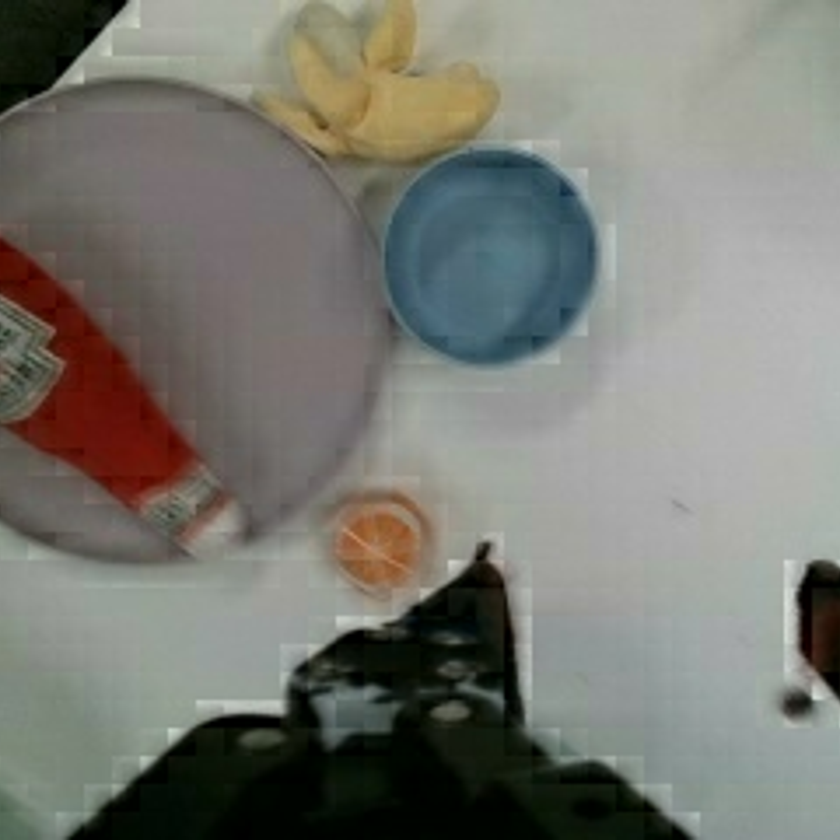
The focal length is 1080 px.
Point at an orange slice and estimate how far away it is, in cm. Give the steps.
Pixel: (379, 540)
Opposite edges: (379, 491), (379, 596)
Span in pixels = 596 - 491 = 105 px
Physical span: about 5.7 cm
Depth = focal length * physical span / span in pixels = 1080 * 5.7 / 105 = 58.6 cm
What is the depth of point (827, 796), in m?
0.592
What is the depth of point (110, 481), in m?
0.552
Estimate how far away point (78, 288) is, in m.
0.574
